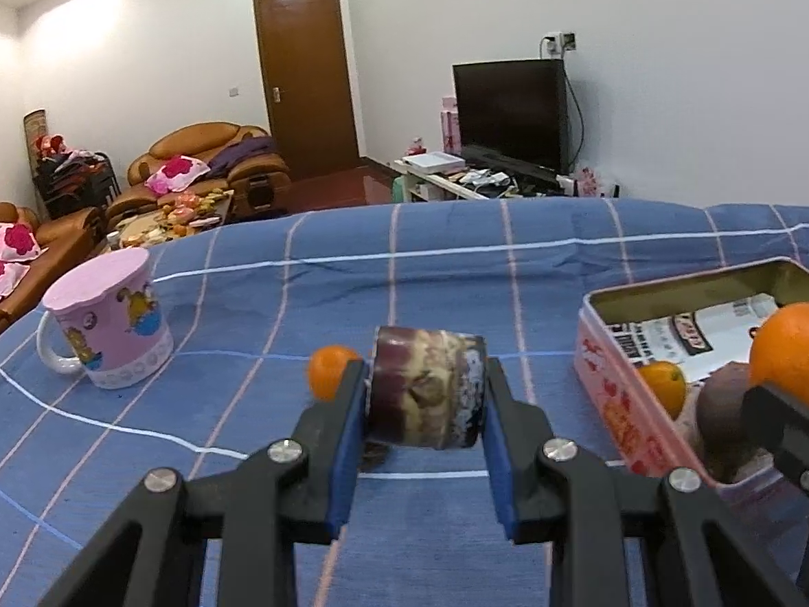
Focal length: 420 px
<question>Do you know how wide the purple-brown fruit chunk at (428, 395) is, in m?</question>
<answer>approx. 0.028 metres</answer>
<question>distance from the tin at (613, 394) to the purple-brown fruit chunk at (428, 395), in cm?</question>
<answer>approx. 13.6 centimetres</answer>
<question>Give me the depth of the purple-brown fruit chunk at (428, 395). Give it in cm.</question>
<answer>approx. 9.9 centimetres</answer>
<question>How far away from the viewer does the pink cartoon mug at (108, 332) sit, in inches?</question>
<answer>approx. 9.5 inches</answer>
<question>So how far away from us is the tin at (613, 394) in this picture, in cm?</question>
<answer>approx. 19.0 centimetres</answer>
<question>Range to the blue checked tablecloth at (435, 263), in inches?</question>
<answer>approx. 12.5 inches</answer>
